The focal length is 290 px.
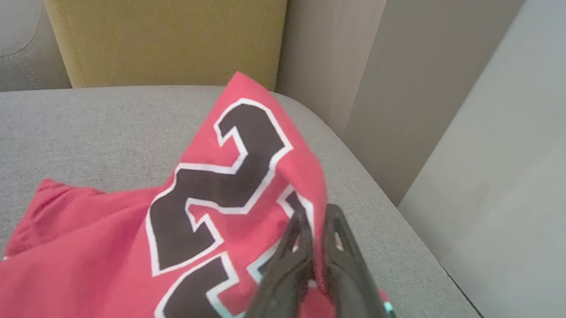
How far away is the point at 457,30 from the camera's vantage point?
1.218ft

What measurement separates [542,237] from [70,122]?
1.946ft

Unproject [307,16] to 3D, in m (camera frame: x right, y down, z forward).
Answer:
(0.038, -0.211, 0.456)

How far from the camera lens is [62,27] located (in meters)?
0.39

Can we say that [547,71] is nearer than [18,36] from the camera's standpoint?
Yes

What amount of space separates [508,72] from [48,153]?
0.56m

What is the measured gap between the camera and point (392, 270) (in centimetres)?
20.7

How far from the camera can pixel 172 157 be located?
10.04 inches

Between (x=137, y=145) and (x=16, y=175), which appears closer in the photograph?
(x=16, y=175)

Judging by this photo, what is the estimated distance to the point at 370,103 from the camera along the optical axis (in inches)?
15.77

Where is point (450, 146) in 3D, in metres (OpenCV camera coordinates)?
(0.306, -0.024, 0.514)

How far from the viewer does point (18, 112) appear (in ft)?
0.89

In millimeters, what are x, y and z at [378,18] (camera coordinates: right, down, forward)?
(105, -154, 328)

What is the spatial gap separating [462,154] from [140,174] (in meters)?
0.50

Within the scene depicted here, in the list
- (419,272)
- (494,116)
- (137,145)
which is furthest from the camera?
(494,116)

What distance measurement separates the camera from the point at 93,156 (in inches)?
9.43

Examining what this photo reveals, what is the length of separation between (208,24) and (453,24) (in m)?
0.32

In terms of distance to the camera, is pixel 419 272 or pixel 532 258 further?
pixel 532 258

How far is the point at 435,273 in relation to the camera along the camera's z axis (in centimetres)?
21.2

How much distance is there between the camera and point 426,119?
47.1 cm

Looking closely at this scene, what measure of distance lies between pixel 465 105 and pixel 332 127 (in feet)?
0.81

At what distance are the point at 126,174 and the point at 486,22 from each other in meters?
0.46

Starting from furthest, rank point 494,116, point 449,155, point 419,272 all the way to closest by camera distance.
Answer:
point 449,155
point 494,116
point 419,272
